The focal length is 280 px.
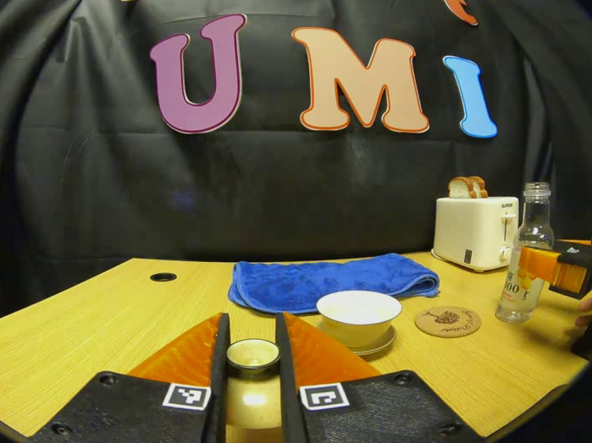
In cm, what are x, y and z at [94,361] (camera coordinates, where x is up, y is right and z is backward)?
(-16.2, -18.1, -17.3)

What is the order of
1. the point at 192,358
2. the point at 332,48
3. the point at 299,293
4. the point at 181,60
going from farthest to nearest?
the point at 332,48 > the point at 181,60 > the point at 299,293 > the point at 192,358

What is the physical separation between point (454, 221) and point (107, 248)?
0.818 meters

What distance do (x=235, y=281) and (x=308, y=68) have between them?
1.786 feet

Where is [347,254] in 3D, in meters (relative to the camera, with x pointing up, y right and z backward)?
(-0.094, 0.128, -0.653)

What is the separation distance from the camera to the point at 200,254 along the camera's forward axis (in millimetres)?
624

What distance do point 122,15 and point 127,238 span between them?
2.525ft

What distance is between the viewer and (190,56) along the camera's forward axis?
1.576 ft

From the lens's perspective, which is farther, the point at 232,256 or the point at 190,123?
the point at 232,256

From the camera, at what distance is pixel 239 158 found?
0.576 m

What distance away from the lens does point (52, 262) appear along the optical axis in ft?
1.423

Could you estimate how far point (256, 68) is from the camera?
1.740 ft

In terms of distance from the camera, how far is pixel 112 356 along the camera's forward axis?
7.54 inches

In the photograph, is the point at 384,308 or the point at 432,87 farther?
the point at 432,87

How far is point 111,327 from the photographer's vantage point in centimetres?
24.7

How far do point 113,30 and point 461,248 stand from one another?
3.587 feet

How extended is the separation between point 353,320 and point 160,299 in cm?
28.8

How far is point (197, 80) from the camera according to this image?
50.6 centimetres

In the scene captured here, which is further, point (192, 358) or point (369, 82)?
point (369, 82)

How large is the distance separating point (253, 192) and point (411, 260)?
1.219 ft

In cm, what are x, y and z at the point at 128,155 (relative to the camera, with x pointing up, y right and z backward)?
(17.4, -39.7, -53.8)

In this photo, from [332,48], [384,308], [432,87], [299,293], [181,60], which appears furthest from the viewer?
[432,87]

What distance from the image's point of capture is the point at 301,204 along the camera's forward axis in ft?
2.013
